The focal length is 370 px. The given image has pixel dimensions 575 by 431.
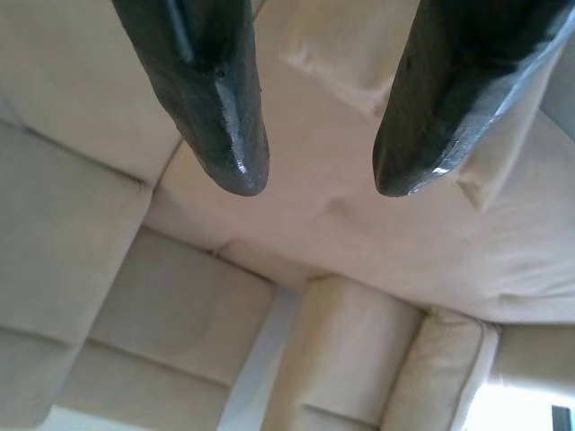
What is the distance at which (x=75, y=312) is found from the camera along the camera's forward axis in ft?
2.872

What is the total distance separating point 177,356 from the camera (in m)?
0.895

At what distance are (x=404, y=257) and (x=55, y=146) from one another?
36.19 inches

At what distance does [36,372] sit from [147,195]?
0.485m

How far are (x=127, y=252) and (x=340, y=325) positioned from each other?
57.1 centimetres

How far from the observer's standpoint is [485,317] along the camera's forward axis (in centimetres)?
100.0

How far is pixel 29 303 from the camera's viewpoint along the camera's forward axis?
2.822 ft

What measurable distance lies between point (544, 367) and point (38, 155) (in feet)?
4.538

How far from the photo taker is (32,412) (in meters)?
0.840

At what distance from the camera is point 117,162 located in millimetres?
890

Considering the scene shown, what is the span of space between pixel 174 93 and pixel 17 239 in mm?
1029

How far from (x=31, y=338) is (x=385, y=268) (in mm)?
879

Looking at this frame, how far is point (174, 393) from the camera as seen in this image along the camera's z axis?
888 mm

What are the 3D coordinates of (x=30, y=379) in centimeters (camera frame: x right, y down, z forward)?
(-59.9, 39.2, 84.3)

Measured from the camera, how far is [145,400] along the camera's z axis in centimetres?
87.3

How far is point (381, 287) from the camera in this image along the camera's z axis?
3.263ft

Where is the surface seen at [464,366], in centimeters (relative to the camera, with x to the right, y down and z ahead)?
(43.9, 38.5, 89.2)

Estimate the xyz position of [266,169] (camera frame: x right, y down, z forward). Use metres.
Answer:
(-0.005, -0.011, 0.095)
